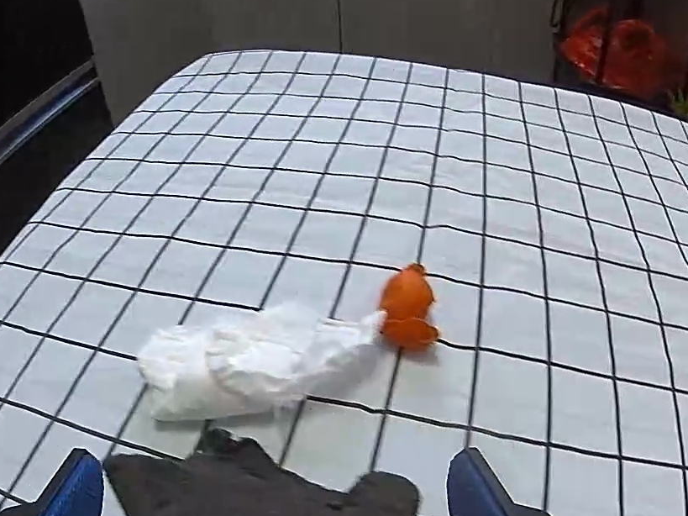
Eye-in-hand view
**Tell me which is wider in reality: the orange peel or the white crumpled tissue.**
white crumpled tissue

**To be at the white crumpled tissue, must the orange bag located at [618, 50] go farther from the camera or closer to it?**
closer

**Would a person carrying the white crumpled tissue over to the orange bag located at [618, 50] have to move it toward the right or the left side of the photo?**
right

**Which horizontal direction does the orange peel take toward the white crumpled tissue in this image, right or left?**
left

